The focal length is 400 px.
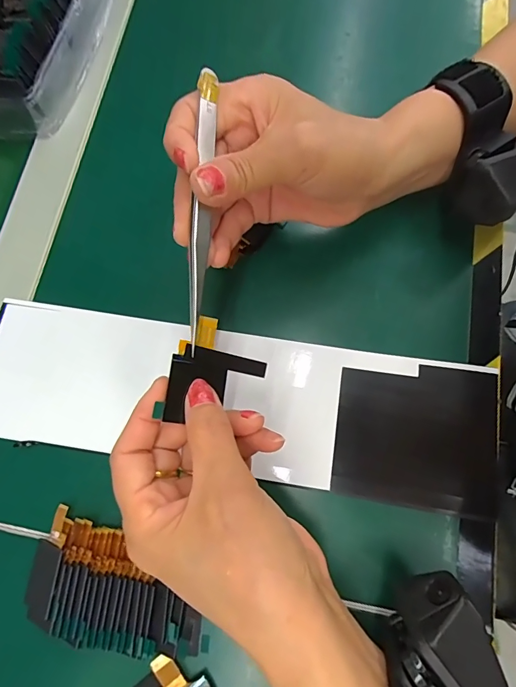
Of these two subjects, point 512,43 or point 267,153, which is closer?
point 267,153

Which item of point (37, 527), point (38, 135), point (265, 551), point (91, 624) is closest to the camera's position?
point (265, 551)

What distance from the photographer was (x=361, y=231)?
0.854ft

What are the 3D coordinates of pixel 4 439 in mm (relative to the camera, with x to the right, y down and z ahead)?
(-155, 59, 244)

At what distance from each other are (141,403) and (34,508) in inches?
4.47

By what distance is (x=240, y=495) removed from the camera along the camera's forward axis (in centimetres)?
15.4

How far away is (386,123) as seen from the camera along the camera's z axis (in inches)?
8.03

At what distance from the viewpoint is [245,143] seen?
7.78 inches

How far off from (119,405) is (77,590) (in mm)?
99

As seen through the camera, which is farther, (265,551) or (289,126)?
(289,126)

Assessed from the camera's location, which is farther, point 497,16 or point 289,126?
point 497,16

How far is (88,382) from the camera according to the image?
0.827ft

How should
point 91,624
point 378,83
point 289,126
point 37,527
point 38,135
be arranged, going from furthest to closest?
point 378,83 → point 38,135 → point 37,527 → point 91,624 → point 289,126

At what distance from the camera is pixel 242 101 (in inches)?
7.30

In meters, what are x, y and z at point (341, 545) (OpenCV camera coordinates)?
(0.050, 0.121, 0.238)

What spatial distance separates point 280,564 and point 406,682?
76mm

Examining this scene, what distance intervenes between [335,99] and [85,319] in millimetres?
1014

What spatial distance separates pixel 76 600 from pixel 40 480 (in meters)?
0.070

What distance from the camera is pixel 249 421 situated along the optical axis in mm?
186

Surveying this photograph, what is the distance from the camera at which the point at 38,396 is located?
25.3cm

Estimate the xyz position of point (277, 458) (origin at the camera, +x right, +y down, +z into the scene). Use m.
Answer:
(0.011, 0.068, 0.233)

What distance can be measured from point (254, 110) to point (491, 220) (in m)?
0.141

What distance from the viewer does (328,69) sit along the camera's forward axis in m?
0.921
